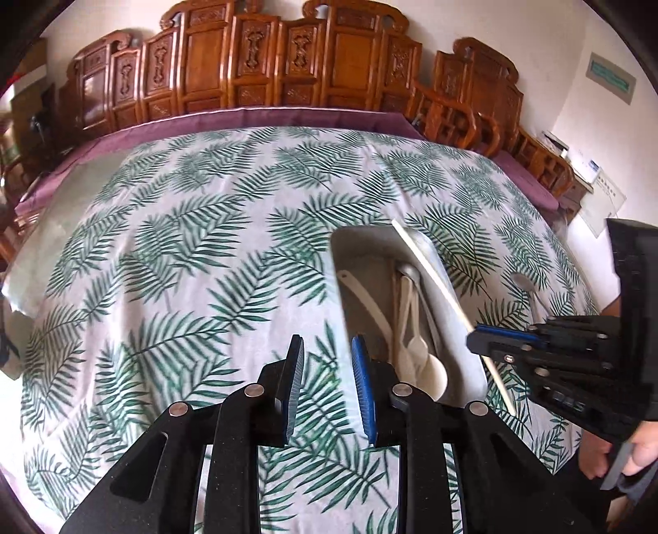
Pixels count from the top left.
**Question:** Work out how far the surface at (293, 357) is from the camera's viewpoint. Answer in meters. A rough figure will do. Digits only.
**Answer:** 0.11

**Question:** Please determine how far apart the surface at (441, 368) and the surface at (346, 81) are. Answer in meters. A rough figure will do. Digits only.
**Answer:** 1.26

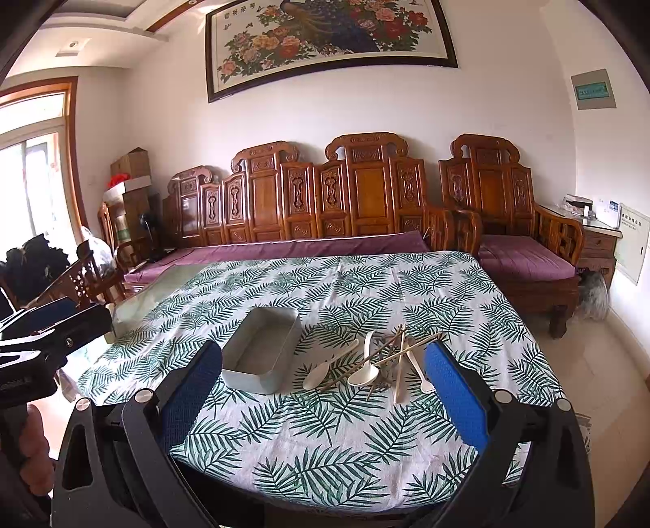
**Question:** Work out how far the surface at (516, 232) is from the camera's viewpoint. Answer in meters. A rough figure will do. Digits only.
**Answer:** 1.27

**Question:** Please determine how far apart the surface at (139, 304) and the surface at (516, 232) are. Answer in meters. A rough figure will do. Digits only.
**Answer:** 2.08

